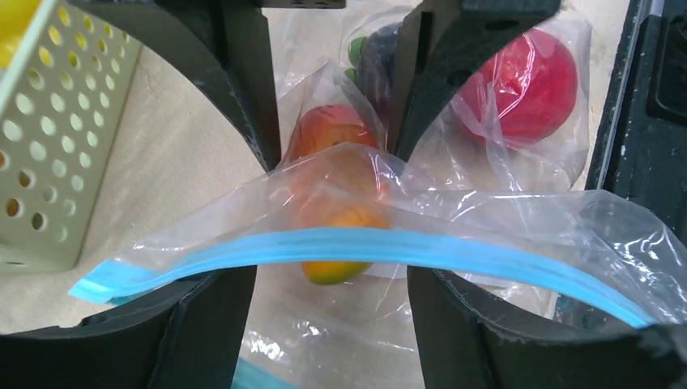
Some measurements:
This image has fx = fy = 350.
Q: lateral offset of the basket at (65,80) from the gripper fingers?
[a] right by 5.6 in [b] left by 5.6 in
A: [b] left by 5.6 in
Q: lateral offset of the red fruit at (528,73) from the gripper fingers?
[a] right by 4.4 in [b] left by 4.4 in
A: [a] right by 4.4 in
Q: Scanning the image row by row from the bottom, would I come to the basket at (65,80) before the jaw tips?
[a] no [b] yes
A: [a] no
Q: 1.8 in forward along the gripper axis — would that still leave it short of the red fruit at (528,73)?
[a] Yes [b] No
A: [a] Yes
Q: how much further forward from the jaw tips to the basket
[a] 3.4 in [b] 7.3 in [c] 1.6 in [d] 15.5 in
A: [a] 3.4 in
